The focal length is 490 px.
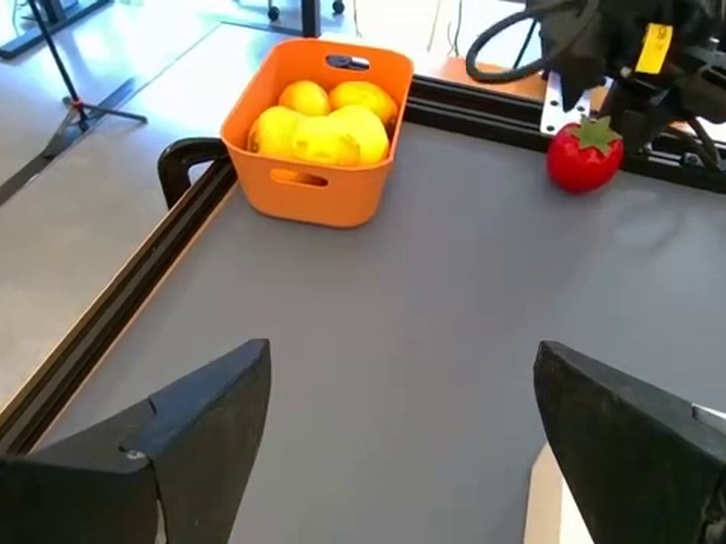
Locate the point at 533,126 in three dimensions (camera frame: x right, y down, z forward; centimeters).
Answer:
(18.5, -15.9, 53.4)

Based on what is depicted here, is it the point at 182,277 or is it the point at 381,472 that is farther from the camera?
the point at 182,277

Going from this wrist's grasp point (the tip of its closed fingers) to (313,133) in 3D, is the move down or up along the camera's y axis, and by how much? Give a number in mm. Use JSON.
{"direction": "up", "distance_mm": 135}

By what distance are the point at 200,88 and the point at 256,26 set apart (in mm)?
622

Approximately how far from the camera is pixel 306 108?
48.1cm

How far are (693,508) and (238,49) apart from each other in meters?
2.609

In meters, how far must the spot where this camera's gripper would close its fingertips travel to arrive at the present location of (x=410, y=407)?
0.238

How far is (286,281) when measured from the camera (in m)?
0.401

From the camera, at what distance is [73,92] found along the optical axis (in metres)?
1.896

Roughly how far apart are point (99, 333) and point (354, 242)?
0.212 m

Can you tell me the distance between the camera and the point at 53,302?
4.478 ft

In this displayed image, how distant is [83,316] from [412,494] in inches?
10.26

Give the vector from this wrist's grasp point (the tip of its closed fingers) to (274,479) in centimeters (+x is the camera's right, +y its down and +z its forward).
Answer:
(-6.4, 10.8, 19.1)

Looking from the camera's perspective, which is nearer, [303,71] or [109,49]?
[303,71]

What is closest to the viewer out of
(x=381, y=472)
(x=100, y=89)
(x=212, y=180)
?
(x=381, y=472)

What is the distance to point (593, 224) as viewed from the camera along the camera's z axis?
462 mm

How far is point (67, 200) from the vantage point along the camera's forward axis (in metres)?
1.634

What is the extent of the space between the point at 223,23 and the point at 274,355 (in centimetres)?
262.0

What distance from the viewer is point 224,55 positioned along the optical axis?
2.303 meters

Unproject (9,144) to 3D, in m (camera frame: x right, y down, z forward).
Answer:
(-1.318, -0.477, 1.809)

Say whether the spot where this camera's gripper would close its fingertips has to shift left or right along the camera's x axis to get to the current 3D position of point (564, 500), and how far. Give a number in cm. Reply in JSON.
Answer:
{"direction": "right", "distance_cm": 8.3}

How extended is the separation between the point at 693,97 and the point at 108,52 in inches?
101.46

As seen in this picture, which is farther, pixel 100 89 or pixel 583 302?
pixel 100 89

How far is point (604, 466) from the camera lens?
80 mm

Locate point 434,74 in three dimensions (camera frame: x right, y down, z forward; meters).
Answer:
(0.090, -0.248, 0.616)

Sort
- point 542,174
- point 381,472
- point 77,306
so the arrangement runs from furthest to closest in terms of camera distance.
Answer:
1. point 77,306
2. point 542,174
3. point 381,472

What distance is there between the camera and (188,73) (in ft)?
7.147
